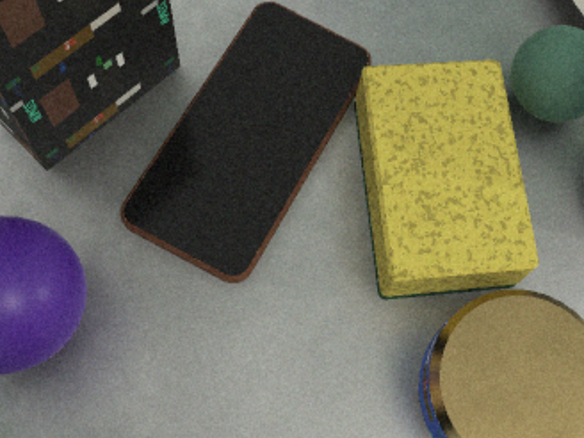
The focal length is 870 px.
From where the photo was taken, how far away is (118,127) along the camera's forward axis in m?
0.451

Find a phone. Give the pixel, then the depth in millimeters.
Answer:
(246,143), 442 millimeters

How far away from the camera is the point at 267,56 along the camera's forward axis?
458mm

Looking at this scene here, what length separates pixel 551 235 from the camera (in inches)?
17.39

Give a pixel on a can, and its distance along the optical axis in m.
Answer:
(517, 389), 0.382 m

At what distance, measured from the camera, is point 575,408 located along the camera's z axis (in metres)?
0.380

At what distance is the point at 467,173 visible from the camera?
1.336ft

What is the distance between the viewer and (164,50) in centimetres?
43.6
